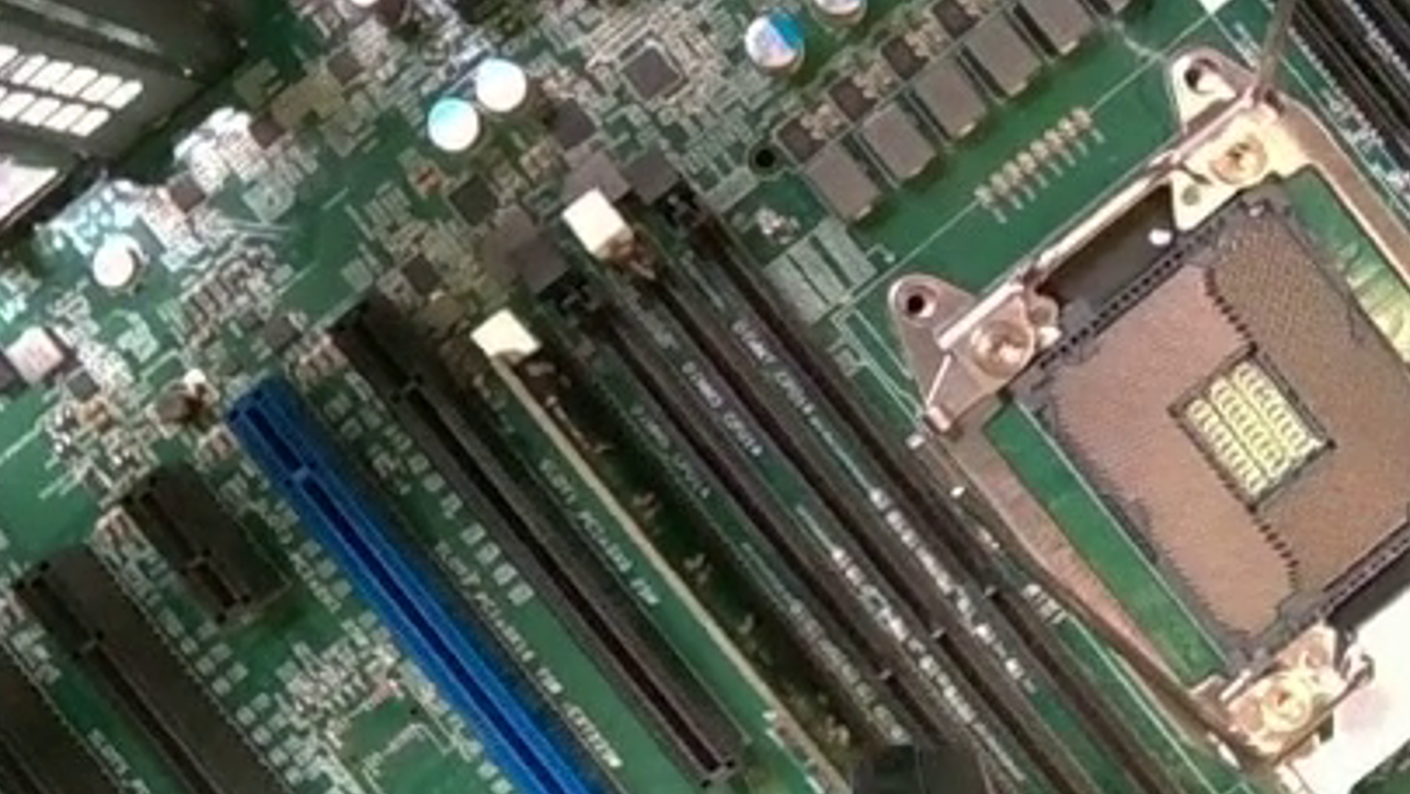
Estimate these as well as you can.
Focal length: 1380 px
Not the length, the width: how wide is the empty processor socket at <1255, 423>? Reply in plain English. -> For the empty processor socket at <1255, 423>, the width is 4.9 cm.
